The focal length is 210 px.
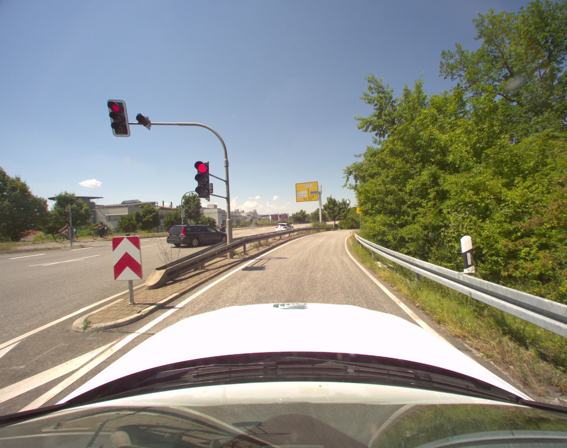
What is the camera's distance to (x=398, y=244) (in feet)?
29.6

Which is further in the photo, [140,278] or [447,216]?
[447,216]

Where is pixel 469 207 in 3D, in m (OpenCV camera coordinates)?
(5.05, -0.41, 5.87)

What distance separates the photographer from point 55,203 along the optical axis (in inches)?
1261

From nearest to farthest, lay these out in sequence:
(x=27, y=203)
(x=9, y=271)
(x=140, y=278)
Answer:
(x=140, y=278)
(x=9, y=271)
(x=27, y=203)

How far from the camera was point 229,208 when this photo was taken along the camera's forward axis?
8.78 m

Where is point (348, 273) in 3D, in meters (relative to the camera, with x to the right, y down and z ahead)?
(1.87, 1.55, 6.53)

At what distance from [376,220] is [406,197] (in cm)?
157

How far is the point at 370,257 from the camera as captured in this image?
8896 millimetres

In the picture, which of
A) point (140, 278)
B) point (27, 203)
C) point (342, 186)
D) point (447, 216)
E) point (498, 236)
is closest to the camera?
point (140, 278)

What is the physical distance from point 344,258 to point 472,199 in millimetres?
5049

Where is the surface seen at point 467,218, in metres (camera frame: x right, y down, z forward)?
(4.55, -0.11, 5.36)

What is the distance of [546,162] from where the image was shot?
582 cm

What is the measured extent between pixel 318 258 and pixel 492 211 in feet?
19.2

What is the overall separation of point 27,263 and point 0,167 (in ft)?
91.3

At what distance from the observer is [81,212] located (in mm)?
33219

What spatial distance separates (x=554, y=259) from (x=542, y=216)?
3.78 ft

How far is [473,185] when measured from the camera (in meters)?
5.34

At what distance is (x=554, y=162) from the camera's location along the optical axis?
16.8 ft

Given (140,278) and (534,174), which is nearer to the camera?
(140,278)

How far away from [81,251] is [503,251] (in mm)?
18616

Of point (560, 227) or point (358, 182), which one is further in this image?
point (358, 182)

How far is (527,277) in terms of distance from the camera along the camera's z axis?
14.4ft
